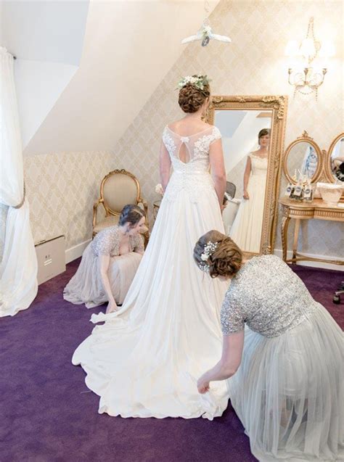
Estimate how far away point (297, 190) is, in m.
4.359
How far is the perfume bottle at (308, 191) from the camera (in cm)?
433.6
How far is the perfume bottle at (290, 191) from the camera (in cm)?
447.5
